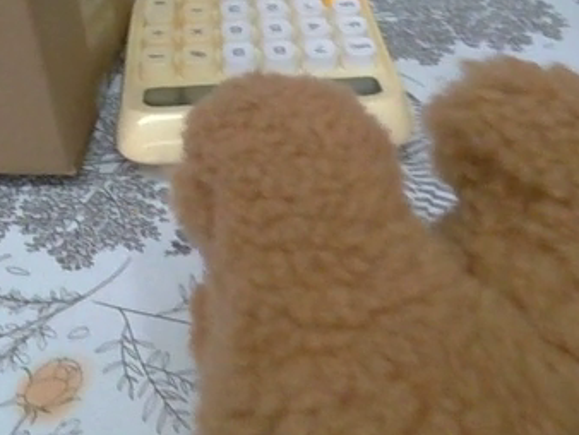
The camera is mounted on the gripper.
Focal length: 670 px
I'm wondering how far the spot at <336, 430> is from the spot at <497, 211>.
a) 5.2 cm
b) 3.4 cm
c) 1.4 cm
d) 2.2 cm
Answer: a)
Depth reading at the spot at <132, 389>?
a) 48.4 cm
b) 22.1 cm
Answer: b)
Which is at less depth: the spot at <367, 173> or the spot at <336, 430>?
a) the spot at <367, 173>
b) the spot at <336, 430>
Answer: b)
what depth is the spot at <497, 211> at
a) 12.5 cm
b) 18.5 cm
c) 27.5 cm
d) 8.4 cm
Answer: a)
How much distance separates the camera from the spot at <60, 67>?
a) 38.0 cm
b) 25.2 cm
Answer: b)
